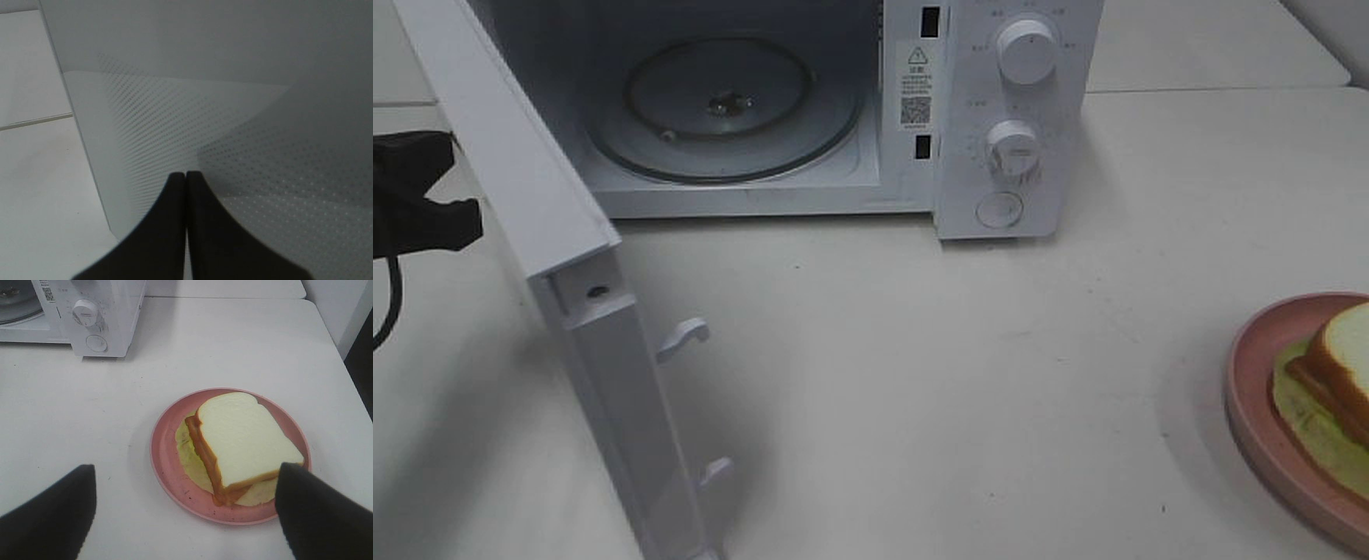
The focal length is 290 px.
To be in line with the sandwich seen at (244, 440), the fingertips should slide 3.1 inches right.
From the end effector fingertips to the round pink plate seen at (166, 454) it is 11.2 inches.
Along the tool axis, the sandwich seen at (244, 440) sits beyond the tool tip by 8.8 inches.
